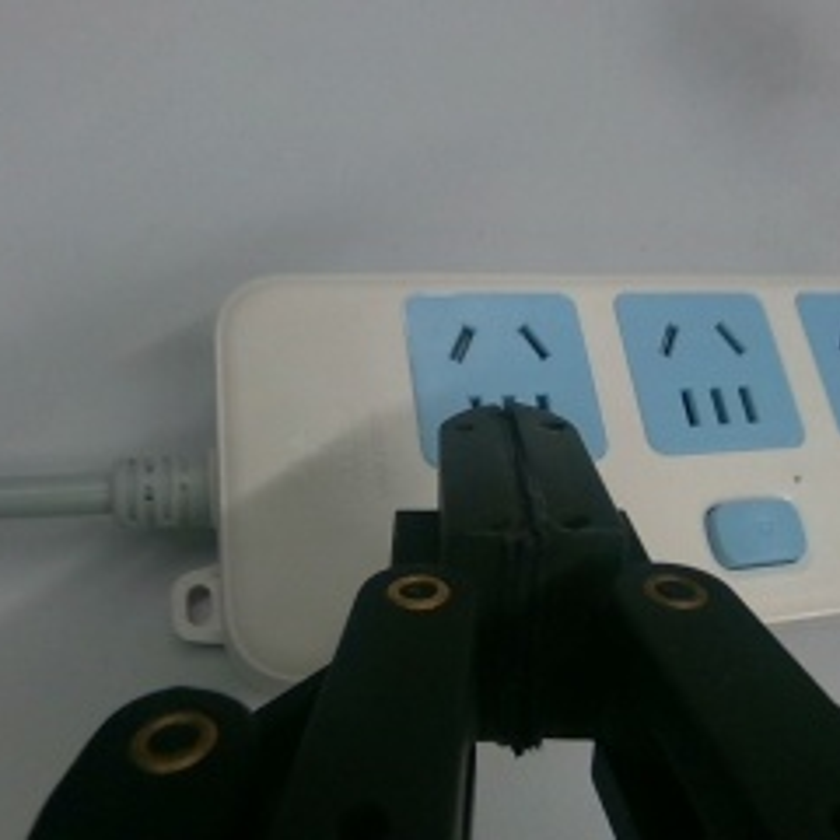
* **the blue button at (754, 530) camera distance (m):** 0.14
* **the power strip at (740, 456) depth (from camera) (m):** 0.14
